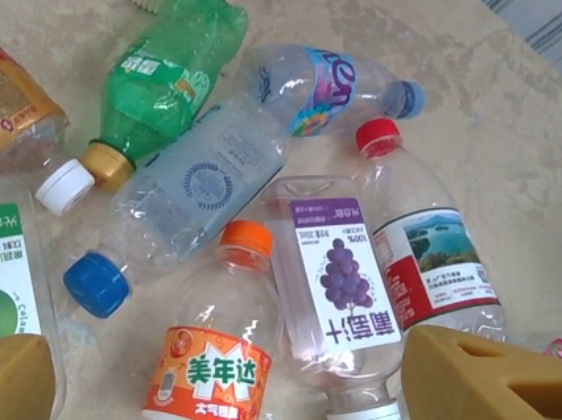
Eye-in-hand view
To grab the grape-labelled bottle at 344,300 from the side while staying clear of the orange-labelled bottle at 211,371, approach from its left or right side, camera's view? Right
If this image were projected onto a thin translucent screen, which side of the grape-labelled bottle at 344,300 would the orange-labelled bottle at 211,371 seem to be on, right or left, to someone standing behind the screen? Right
